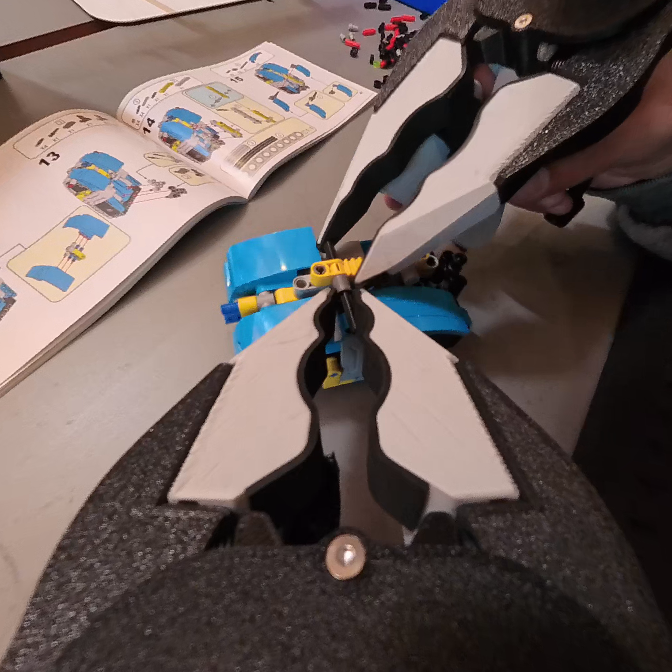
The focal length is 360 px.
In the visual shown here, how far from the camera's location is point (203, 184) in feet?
0.765

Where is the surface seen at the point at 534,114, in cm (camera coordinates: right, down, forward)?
(6.9, -7.7, 11.8)

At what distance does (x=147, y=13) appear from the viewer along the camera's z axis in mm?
345

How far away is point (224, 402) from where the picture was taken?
8.4cm

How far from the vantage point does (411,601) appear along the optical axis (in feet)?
0.157

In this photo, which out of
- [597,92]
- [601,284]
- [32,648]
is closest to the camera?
[32,648]

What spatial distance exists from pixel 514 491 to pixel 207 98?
1.096 feet

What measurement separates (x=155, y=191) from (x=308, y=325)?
174 mm

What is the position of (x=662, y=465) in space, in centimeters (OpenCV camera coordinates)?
(16.4, 6.4, 17.4)

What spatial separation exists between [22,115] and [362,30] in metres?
0.342

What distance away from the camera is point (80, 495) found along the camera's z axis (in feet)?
0.531

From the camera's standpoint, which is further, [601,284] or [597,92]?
[601,284]

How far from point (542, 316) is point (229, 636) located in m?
0.248

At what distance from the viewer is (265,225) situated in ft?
0.801

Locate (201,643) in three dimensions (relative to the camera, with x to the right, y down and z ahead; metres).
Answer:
(-0.016, 0.037, 0.045)

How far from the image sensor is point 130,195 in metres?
0.219

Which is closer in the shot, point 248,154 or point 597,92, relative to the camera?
point 597,92

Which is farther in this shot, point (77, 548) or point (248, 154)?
point (248, 154)

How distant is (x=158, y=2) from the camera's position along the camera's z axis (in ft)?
1.171

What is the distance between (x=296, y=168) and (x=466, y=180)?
182 millimetres

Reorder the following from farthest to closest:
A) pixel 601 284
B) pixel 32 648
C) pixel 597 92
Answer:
pixel 601 284 > pixel 597 92 > pixel 32 648

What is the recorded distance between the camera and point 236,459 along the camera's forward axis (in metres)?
0.071

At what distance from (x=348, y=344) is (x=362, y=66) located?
0.346m
